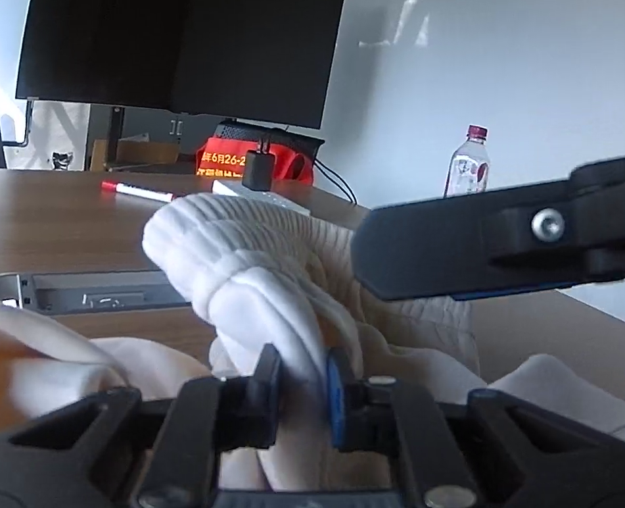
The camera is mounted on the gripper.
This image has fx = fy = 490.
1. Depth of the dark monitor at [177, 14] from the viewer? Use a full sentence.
The distance between the camera and the dark monitor at [177, 14] comes out to 1.77 metres.
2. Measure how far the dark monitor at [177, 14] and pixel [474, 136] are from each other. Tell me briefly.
Straight-line distance, the dark monitor at [177, 14] to pixel [474, 136]: 1.54 metres.
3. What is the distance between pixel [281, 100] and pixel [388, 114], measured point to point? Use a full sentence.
Between pixel [281, 100] and pixel [388, 114], the distance is 0.68 metres.
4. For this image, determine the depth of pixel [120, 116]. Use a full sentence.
Pixel [120, 116] sits 1.89 metres from the camera.
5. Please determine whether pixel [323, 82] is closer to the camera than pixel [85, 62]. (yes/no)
No.
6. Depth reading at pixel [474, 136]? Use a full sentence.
The distance between the lens and pixel [474, 136] is 0.73 metres.
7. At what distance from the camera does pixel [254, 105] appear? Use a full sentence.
In this image, the depth of pixel [254, 105] is roughly 2.13 metres.
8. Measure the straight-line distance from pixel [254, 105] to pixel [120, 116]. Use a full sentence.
The 3D distance between pixel [254, 105] and pixel [120, 116] comes to 0.60 metres.
